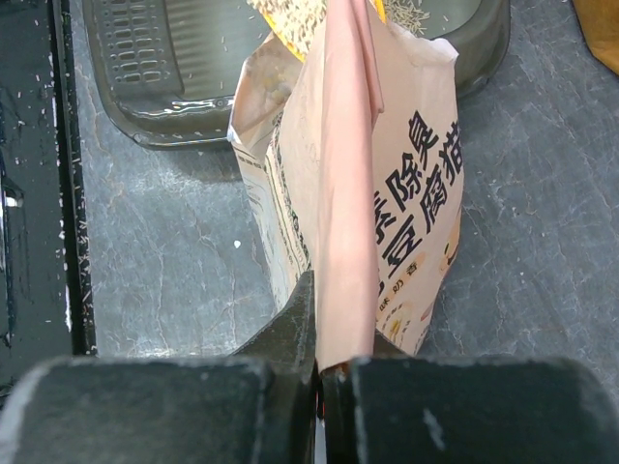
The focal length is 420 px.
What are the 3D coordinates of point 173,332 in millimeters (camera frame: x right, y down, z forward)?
(-130, 96, 404)

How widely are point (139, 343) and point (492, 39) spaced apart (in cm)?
40.6

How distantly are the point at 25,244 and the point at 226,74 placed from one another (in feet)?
0.887

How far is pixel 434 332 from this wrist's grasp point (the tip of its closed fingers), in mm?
266

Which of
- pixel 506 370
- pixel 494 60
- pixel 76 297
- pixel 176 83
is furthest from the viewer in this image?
pixel 76 297

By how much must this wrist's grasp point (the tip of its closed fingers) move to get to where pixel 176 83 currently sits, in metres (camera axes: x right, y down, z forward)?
(-0.114, -0.142, 0.202)

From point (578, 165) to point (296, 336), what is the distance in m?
0.398

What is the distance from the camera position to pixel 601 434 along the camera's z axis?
30 mm

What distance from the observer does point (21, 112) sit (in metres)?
0.442

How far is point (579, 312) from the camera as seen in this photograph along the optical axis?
14.48 inches

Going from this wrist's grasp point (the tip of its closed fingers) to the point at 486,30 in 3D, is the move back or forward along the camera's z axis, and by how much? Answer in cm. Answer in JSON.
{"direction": "forward", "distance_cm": 14.5}

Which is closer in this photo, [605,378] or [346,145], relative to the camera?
[346,145]

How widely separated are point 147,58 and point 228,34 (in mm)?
72

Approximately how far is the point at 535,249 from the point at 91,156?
0.445 metres

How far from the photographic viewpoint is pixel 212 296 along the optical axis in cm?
40.4

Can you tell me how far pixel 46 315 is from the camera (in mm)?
417

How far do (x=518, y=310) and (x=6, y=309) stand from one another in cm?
49.3

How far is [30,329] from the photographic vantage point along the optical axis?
16.38 inches

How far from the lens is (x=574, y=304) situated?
369 millimetres

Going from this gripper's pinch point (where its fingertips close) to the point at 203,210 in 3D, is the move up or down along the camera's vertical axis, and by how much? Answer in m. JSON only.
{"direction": "up", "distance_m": 0.039}

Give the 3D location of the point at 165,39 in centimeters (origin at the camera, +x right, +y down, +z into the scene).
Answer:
(-12.1, -16.4, 35.6)

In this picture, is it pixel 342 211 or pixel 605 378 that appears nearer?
pixel 342 211

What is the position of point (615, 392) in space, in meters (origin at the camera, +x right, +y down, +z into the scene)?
(0.274, 0.144, 0.358)

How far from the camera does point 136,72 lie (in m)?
0.351

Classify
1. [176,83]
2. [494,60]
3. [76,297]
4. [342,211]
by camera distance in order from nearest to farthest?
[342,211] → [494,60] → [176,83] → [76,297]

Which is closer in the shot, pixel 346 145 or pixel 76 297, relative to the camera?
pixel 346 145

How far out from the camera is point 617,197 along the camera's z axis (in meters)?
0.375
